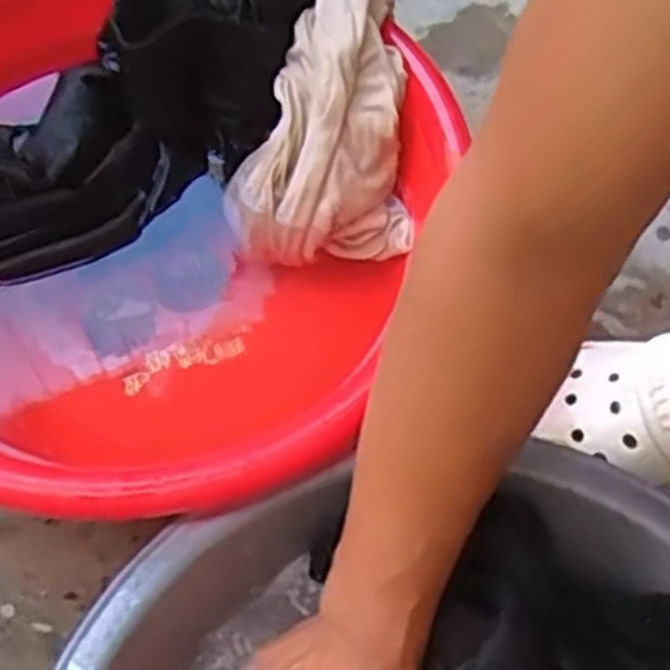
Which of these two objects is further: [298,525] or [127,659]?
[298,525]

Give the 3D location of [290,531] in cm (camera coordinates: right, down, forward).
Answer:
(-2.2, 9.5, 45.5)

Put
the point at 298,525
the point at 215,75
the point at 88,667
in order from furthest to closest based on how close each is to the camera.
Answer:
the point at 215,75
the point at 298,525
the point at 88,667

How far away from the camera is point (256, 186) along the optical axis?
53.7 cm

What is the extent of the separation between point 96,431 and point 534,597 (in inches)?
10.55

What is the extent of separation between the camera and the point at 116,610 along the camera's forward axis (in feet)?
1.35

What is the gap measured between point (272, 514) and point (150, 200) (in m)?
0.20

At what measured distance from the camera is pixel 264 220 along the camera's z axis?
0.54m

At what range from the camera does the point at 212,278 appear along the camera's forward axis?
561 millimetres

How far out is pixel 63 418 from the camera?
539 millimetres

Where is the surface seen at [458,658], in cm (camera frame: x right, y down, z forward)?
(5.4, 14.3, 42.3)

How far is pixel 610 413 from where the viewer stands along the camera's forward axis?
19.80 inches

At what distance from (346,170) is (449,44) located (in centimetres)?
24.5

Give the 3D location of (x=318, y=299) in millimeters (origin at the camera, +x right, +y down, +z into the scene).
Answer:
(-11, -23, 577)

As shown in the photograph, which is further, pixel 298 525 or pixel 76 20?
pixel 76 20

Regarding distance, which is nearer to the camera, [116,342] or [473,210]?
[473,210]

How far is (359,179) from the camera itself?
0.52 meters

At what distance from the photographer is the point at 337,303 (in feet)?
1.90

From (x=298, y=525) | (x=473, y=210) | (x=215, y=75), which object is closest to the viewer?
(x=473, y=210)

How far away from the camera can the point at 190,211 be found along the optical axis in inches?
21.49

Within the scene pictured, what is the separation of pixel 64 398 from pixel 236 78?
216 mm

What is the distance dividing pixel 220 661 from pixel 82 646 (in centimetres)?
7.9

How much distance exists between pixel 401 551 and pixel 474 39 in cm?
46.5
